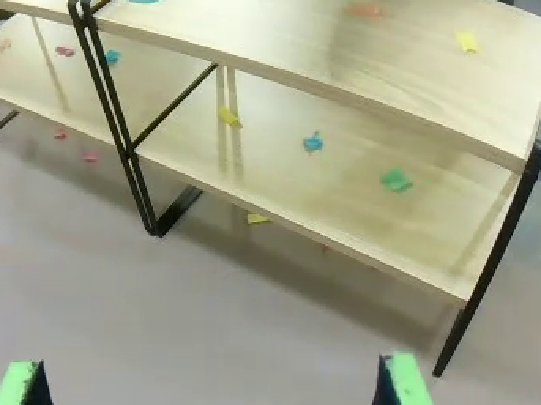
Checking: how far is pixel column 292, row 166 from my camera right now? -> 603mm
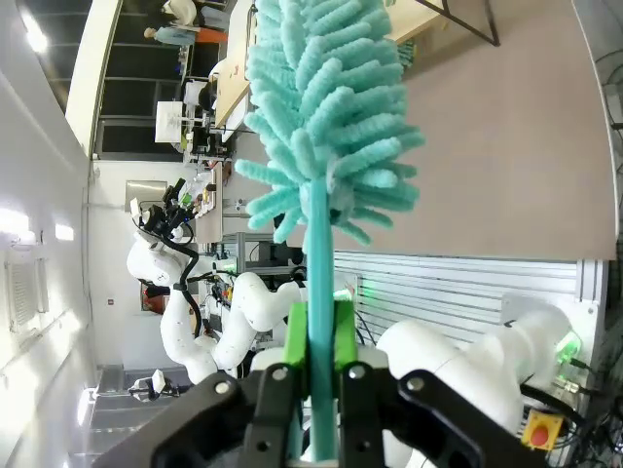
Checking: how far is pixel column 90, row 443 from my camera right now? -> 2987mm
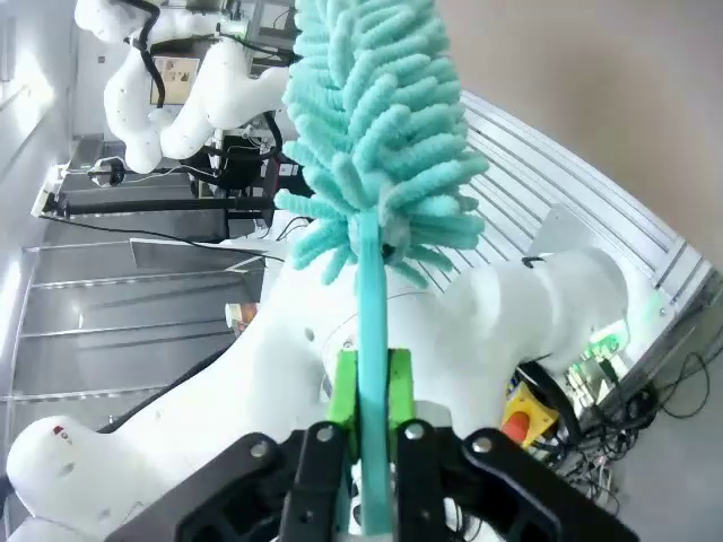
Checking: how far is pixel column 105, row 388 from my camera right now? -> 2577mm
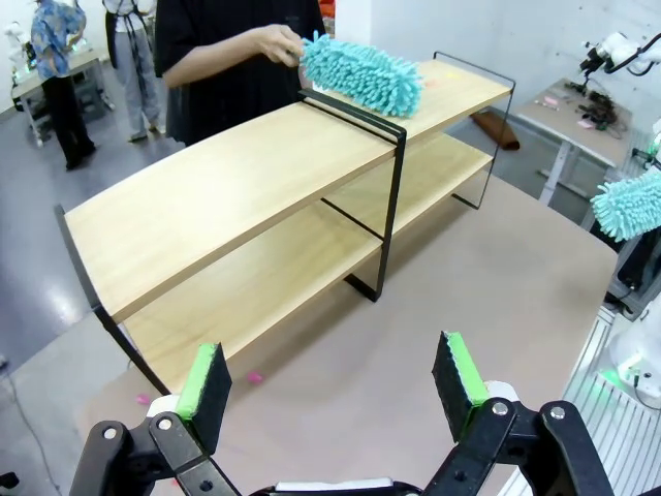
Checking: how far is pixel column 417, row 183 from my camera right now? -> 721mm
